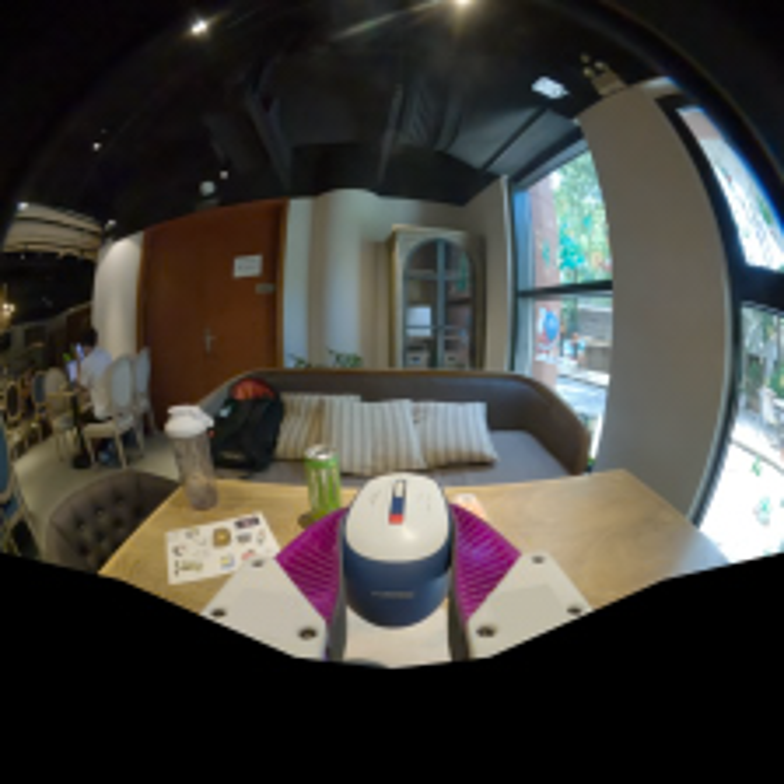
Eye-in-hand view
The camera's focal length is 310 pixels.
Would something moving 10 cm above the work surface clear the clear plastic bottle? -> No
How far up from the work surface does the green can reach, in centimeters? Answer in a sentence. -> Its top is 15.2 cm up.
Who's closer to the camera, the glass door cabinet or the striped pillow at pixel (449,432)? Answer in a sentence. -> The striped pillow is the nearer one.
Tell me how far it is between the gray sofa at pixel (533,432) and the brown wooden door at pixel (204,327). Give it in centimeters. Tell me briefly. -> 312.9 cm or so.
